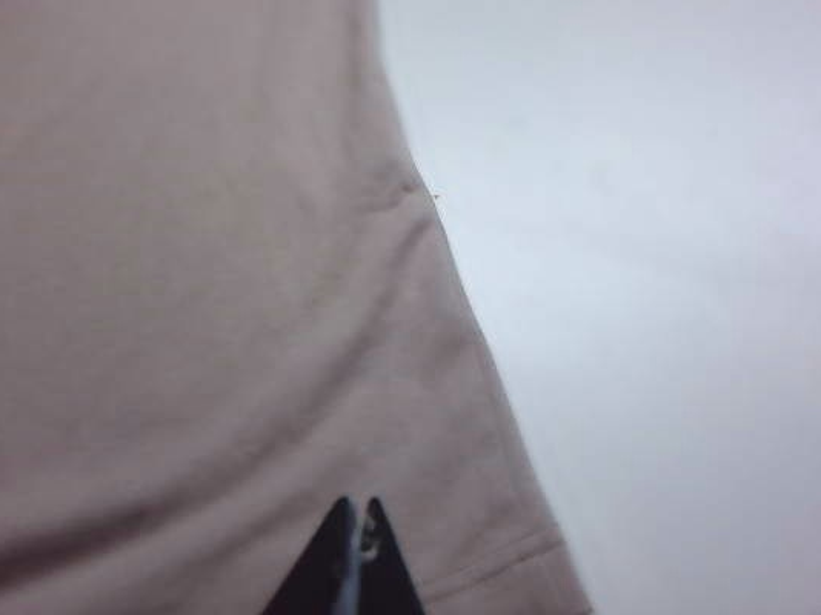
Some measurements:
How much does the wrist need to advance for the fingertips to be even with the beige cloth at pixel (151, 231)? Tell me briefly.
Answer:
The beige cloth at pixel (151, 231): 8.2 inches.
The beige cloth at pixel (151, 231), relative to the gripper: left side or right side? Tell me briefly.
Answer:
Should be left.
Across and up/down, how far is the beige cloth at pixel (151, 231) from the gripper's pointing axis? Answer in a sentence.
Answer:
It's 4.6 inches to the left and 3.1 inches down.
